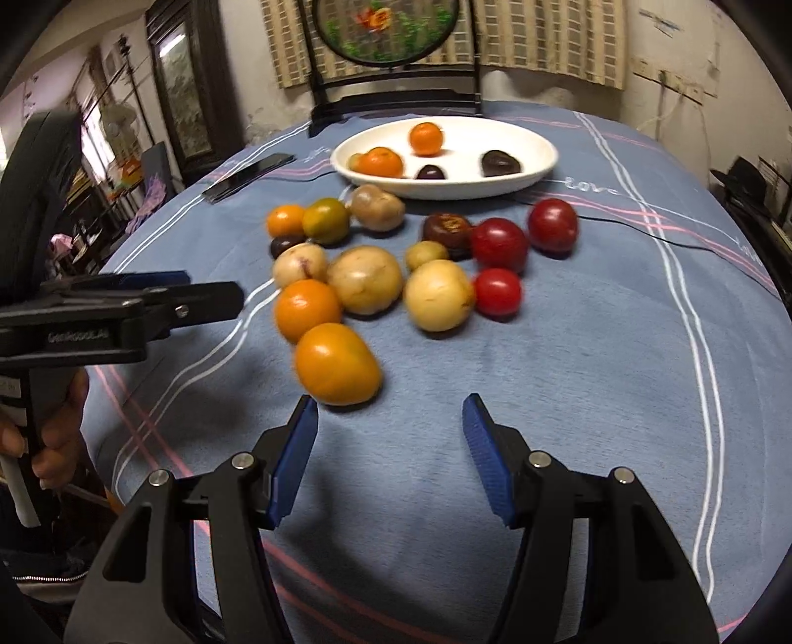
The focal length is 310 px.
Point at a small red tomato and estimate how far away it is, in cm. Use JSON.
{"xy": [499, 289], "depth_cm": 15.5}
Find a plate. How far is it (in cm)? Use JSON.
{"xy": [469, 135], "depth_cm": 35.4}
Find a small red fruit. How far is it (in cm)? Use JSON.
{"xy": [499, 242], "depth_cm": 16.9}
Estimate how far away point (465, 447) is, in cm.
12.3
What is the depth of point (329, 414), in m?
0.142
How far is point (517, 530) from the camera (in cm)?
9.4
